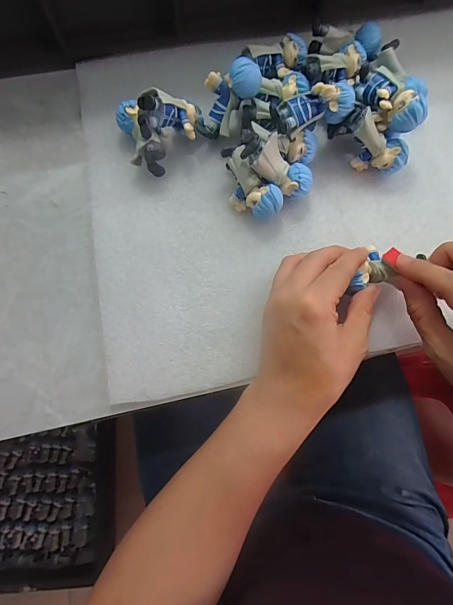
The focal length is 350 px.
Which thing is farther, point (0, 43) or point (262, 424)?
point (0, 43)

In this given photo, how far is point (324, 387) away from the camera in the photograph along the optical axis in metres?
0.208

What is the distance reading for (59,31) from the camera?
0.959 ft

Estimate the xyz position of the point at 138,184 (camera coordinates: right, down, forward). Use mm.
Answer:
(-74, -99, 291)

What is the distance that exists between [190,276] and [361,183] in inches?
6.58

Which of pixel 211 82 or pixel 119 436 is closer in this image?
pixel 211 82

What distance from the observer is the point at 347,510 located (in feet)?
1.200

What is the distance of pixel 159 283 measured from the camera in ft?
0.874

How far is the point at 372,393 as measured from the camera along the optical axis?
1.438 ft

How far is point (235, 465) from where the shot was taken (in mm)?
214

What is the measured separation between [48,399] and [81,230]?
0.133 metres

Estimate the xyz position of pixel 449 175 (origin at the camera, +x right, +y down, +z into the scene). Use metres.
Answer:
(0.193, -0.110, 0.299)

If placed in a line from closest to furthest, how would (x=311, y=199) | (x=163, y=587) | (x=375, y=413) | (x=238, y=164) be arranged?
(x=163, y=587) → (x=238, y=164) → (x=311, y=199) → (x=375, y=413)

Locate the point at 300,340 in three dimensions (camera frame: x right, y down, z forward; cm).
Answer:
(4.4, 2.2, 20.6)

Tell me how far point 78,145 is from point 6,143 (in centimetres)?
6.6

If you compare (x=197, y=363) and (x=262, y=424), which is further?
(x=197, y=363)

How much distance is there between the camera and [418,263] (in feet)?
0.727

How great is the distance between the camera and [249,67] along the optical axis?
0.847 ft

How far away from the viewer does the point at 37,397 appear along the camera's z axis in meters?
0.250

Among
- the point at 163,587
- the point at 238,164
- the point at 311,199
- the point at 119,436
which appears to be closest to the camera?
the point at 163,587

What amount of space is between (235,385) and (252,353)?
0.026 meters

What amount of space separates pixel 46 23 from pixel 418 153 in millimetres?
334

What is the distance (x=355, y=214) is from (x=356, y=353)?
0.128 m
